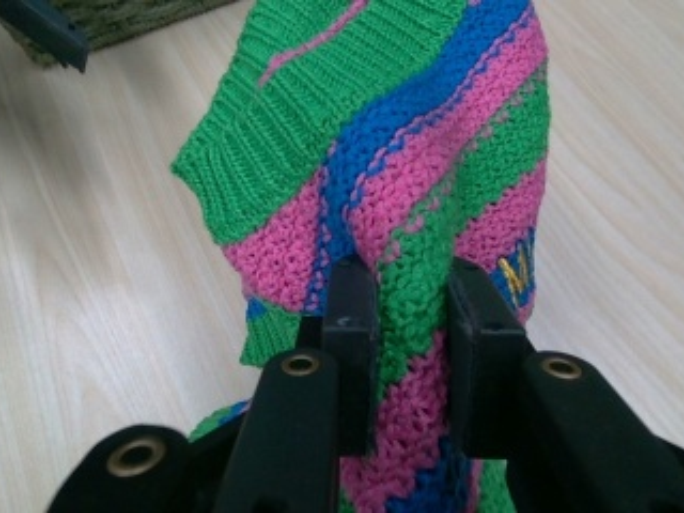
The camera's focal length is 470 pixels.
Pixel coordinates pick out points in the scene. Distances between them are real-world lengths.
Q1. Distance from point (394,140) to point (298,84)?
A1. 4.0 cm

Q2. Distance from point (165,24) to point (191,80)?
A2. 5.1 cm

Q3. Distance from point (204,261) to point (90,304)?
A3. 6.1 cm

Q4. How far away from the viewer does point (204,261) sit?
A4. 25.1 cm

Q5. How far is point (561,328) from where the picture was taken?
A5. 23.1 cm

